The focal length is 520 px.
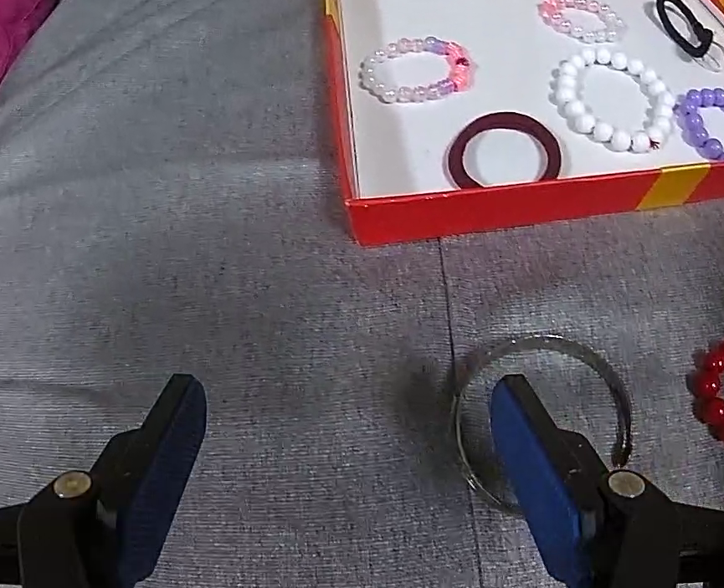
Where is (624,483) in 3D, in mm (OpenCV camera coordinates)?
(46, 34, 78)

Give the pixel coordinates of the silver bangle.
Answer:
[546, 340]

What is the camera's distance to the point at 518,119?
0.215 meters

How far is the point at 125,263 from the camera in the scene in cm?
20.7

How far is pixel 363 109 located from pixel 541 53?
0.103 metres

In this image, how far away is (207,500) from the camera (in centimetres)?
15.7

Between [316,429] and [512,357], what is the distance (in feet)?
0.231

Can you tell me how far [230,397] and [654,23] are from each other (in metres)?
0.311

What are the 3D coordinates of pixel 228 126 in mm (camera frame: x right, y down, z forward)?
(-67, -83, 241)

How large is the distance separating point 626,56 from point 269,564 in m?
0.291

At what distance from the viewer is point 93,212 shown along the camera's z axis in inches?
8.80

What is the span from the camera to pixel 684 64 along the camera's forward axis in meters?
0.228

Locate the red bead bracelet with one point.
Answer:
(709, 388)

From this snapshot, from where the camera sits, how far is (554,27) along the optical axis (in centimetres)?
25.0

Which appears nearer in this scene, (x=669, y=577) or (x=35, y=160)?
(x=669, y=577)

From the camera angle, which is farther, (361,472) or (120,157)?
(120,157)

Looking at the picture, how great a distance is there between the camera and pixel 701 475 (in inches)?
5.54

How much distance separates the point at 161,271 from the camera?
20.4cm

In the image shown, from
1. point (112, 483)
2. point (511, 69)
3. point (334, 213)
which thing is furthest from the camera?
point (511, 69)

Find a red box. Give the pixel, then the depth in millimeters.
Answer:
(512,212), 189 millimeters
